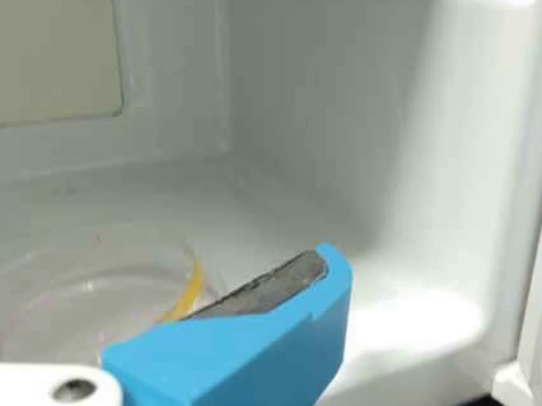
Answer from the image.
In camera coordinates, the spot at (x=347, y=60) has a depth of 29.5 cm.
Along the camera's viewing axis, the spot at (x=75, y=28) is 37.4 cm out.
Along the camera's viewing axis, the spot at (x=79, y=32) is 37.6 cm out.
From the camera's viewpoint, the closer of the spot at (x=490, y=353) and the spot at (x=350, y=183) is the spot at (x=490, y=353).
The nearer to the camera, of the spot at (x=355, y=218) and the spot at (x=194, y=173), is the spot at (x=355, y=218).
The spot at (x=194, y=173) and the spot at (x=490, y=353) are 23.8 cm apart.
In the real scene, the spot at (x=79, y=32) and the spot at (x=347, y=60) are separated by 19.0 cm, point to point.
